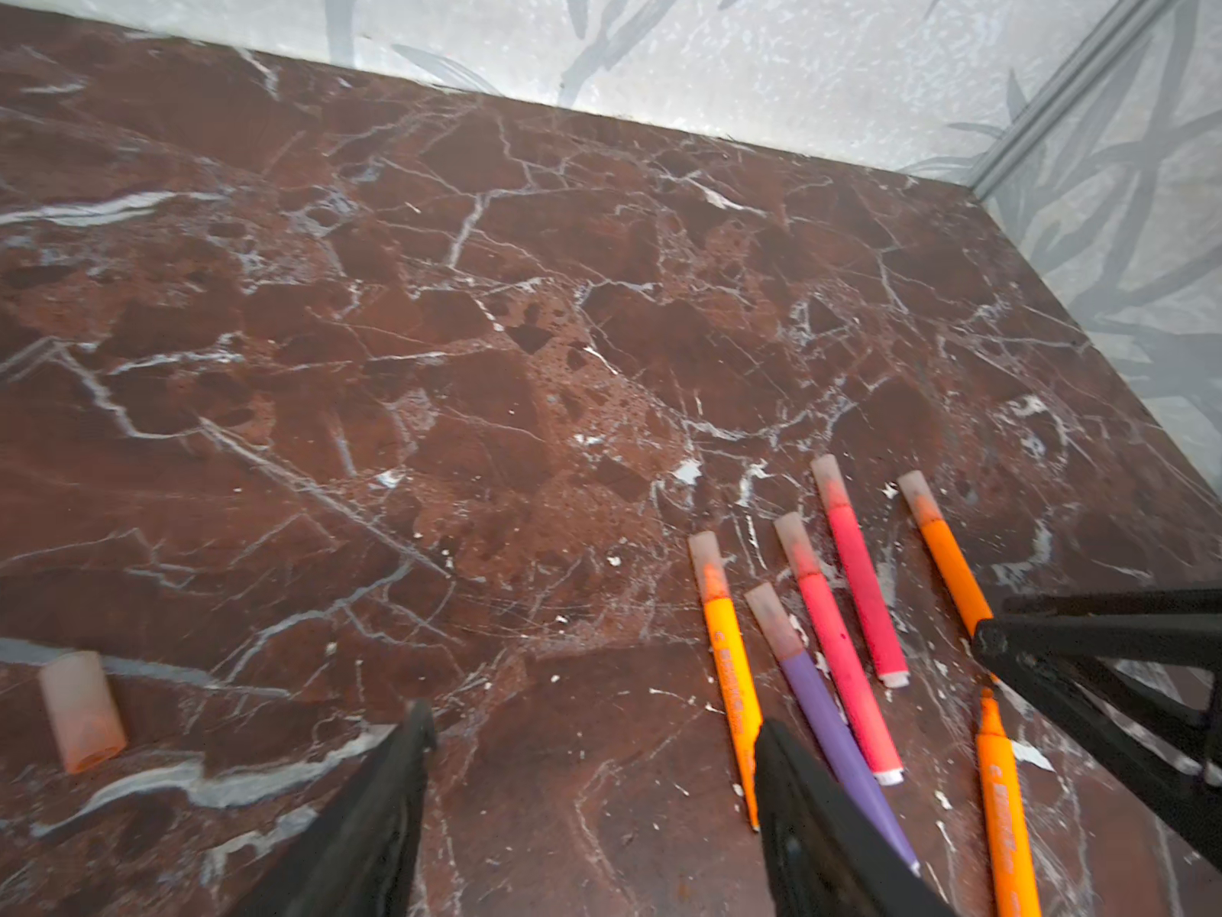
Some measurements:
Q1. Dragging both straight at the camera, does the loose cap near <79, 712> reach it after the uncapped orange pen near <1003, 800>?
A1. no

Q2. Pushing the uncapped orange pen near <1003, 800> leftward: does that bring it nearer the image centre?
A2. yes

Q3. If the photo were rotated 180 degrees, which side of the uncapped orange pen near <1003, 800> would the loose cap near <79, 712> be on, right or left?
A3. right

